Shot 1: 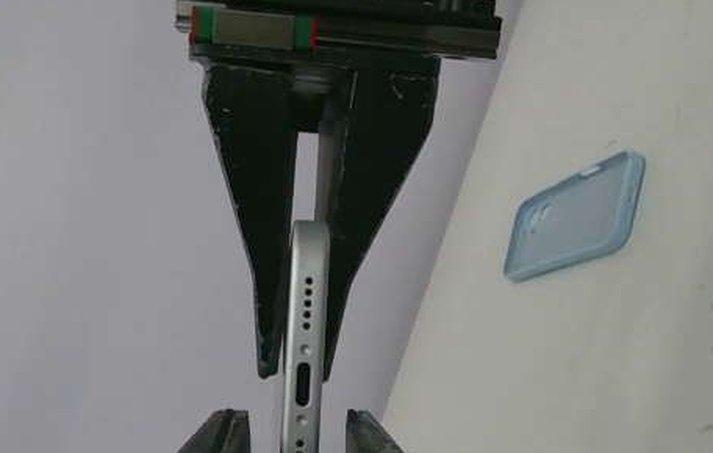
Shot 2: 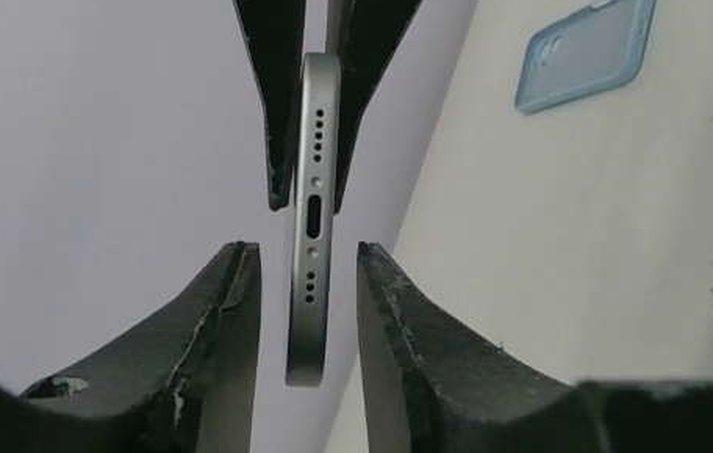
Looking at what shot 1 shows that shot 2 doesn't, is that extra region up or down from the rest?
up

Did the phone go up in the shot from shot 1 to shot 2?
yes

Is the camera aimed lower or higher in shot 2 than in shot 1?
lower

